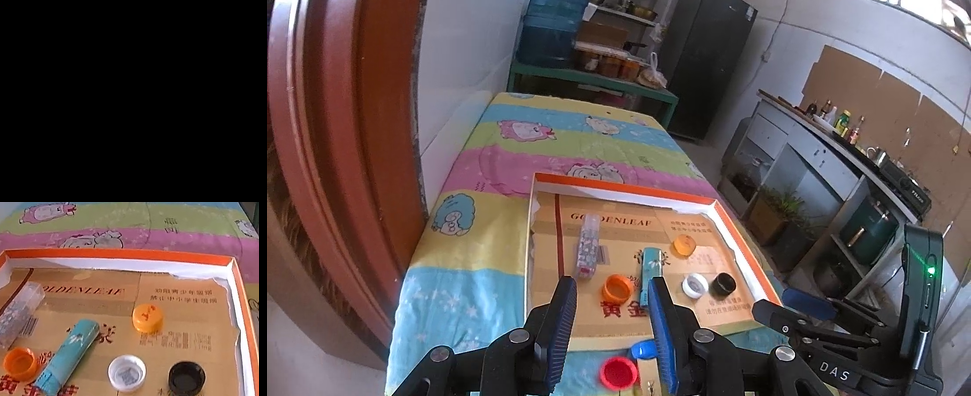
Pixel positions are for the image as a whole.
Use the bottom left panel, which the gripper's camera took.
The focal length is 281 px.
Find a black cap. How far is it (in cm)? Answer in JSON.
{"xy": [186, 377], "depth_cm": 22.4}
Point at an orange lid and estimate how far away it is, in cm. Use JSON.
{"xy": [147, 317], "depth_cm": 26.4}
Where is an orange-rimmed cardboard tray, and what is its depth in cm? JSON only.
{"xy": [254, 358], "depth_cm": 21.1}
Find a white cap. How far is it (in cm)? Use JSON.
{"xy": [126, 372], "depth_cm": 23.4}
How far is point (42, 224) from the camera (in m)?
0.477
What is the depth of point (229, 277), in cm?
31.3
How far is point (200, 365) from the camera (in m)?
0.240
